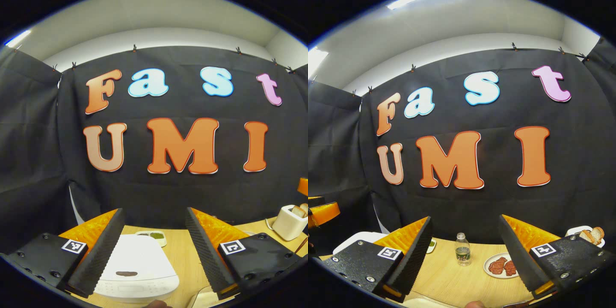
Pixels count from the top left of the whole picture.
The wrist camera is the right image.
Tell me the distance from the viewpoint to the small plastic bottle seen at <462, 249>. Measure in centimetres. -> about 37.3 centimetres
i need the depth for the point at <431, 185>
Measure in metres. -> about 0.686 metres
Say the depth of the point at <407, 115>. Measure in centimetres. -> about 75.0 centimetres
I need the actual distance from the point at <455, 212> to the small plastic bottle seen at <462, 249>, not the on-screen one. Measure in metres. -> about 0.274 metres
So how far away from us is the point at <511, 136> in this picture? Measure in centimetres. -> about 56.7 centimetres
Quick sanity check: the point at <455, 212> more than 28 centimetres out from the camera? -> yep
